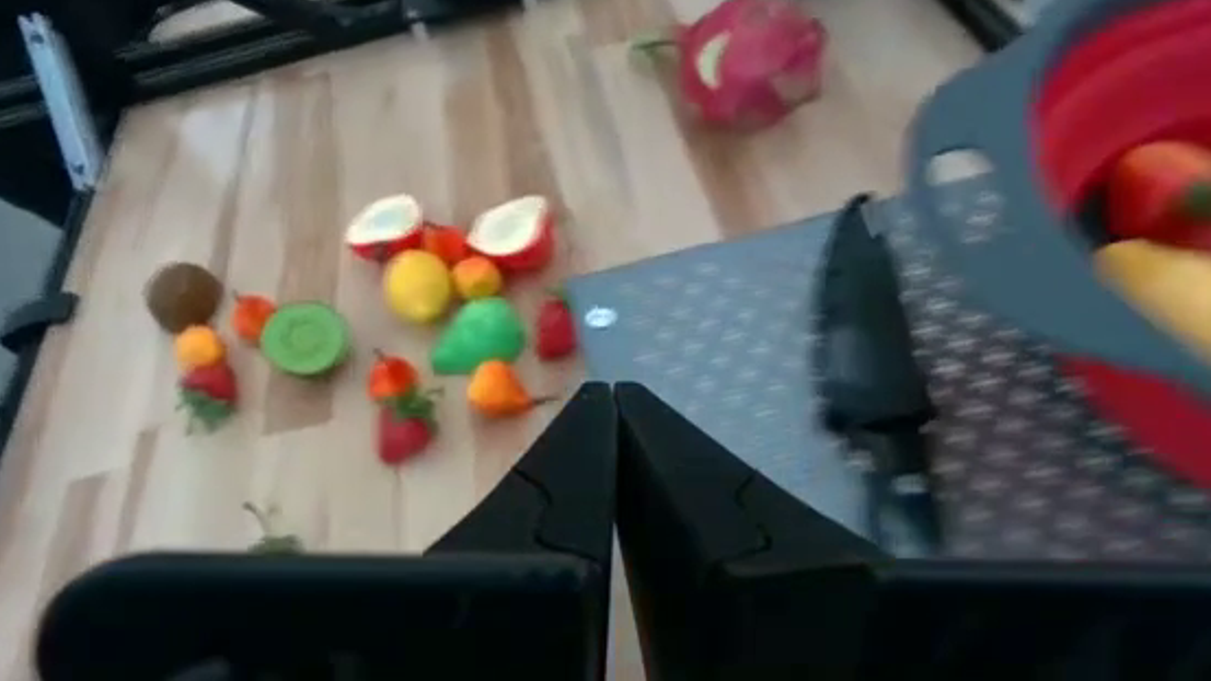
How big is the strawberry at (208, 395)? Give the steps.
Physical span ≈ 4.2 cm
Edges: (202, 365), (216, 427)
Apparent span = √((216 - 202)² + (427 - 365)²) = 64 px
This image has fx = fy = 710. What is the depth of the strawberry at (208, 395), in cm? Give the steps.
Depth = focal length · physical span / apparent span = 710 · 4.2 / 64 = 46.6 cm
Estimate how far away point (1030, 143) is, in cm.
18.5
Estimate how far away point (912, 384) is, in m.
0.224
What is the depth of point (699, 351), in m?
0.262
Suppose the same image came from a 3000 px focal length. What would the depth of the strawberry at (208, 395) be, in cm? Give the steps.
Depth = focal length · physical span / apparent span = 3000 · 4.2 / 64 = 196.9 cm
